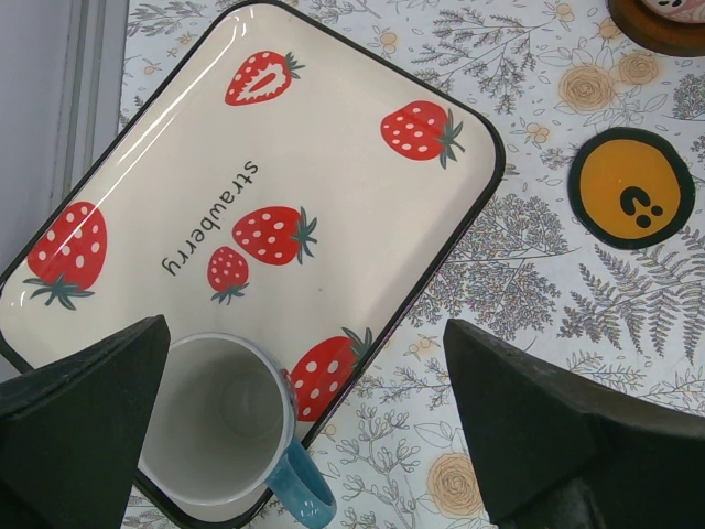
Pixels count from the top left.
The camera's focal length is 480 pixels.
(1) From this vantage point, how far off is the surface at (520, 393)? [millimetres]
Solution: 98 mm
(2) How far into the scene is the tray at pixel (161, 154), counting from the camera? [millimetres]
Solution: 375 mm
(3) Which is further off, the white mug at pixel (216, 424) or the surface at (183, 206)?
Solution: the surface at (183, 206)
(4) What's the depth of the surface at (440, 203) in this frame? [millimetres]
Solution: 354 mm
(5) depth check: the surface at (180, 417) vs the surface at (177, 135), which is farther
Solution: the surface at (177, 135)
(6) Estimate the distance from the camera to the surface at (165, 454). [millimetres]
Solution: 233 mm
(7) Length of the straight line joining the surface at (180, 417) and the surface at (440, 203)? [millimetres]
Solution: 228 mm
